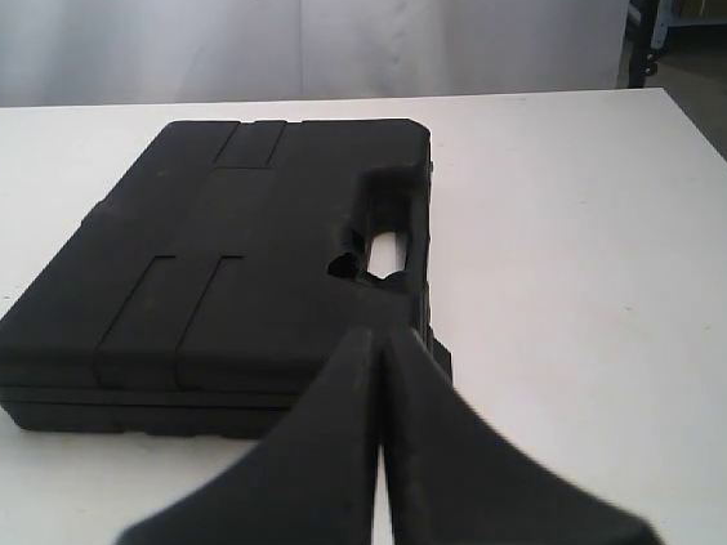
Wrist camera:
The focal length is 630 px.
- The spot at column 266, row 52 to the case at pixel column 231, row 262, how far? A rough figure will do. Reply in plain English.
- From the spot at column 266, row 52 to the case at pixel column 231, row 262 it is 514 mm.
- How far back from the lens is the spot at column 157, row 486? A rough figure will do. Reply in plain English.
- The image puts the spot at column 157, row 486 at a depth of 314 mm.
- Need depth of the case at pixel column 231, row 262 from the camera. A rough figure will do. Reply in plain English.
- Measured from the camera, the case at pixel column 231, row 262 is 348 mm away.
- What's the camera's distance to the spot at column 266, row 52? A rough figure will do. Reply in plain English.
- Measured from the camera, the spot at column 266, row 52 is 783 mm away.
